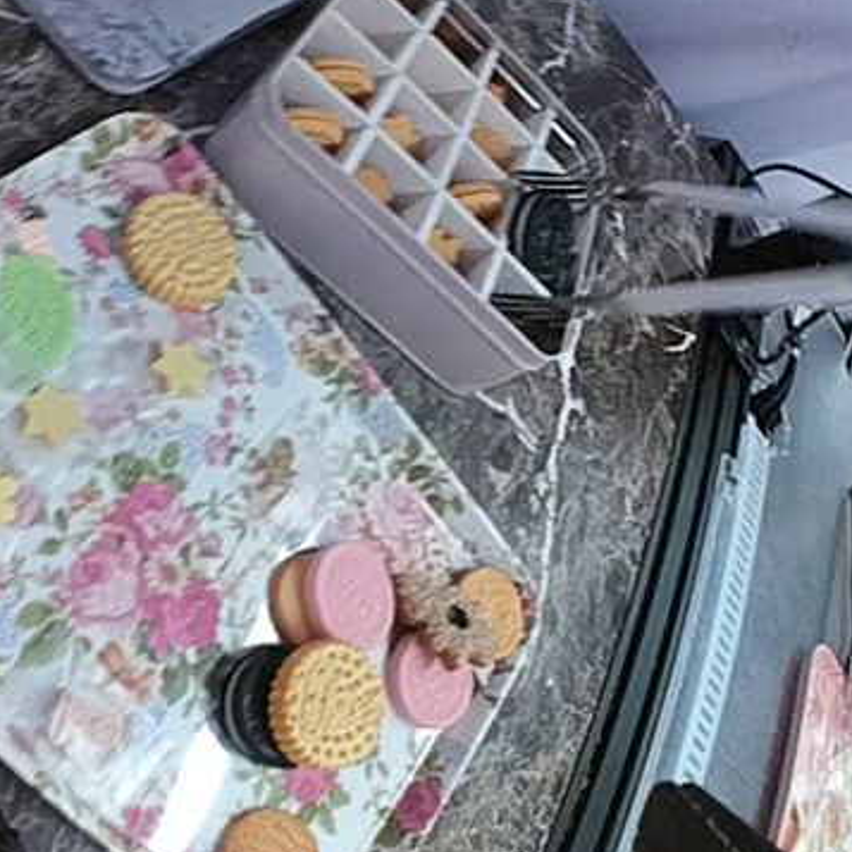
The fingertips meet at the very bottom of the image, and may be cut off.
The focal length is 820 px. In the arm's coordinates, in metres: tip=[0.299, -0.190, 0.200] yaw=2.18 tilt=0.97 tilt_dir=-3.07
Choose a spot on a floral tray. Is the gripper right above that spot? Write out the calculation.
Floral tray: at (130, 581)
Going straight down, the gripper lands at: (4, 762)
Gap right in the image ~ 0.043 m
Gap up in the image ~ 0.064 m
Image right, in the arm's axes = (cos(yaw), sin(yaw)) = (cos(2.18), sin(2.18)) = (-0.572, 0.820)
Image up, in the arm's axes = (-sin(yaw), cos(yaw)) = (-0.820, -0.572)
Move = gap right * image right + gap up * image up = 0.043 * (-0.572, 0.820) + 0.064 * (-0.820, -0.572) = (-0.077, -0.001) m
Goal = tip + move = (0.299, -0.190) + (-0.077, -0.001) = (0.222, -0.191) m
Length of the move = sqrt((-0.077)**2 + (-0.001)**2) = 0.077 m
Lined up (within 0.02 m)? 0.077 >= 0.02, so no
